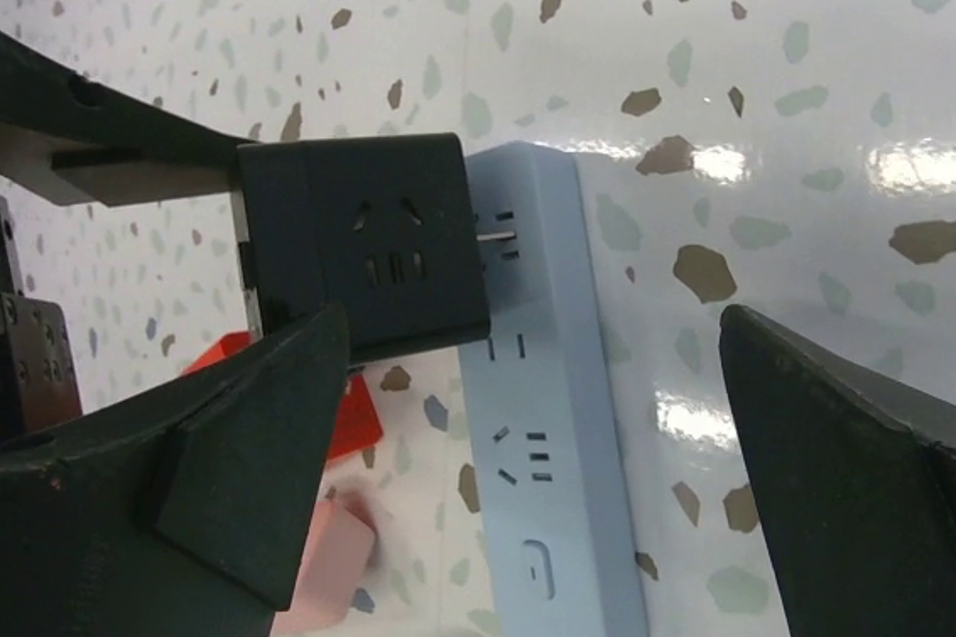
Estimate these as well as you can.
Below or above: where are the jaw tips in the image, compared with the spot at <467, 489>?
The jaw tips appear above the spot at <467, 489> in the image.
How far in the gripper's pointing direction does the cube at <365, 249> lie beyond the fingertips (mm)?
Around 25 millimeters forward.
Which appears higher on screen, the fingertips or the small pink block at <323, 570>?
The fingertips are higher in the image.
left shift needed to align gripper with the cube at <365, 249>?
Yes
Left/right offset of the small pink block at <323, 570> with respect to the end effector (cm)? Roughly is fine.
It comes to 9 centimeters left.
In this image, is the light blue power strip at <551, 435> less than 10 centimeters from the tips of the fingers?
Yes
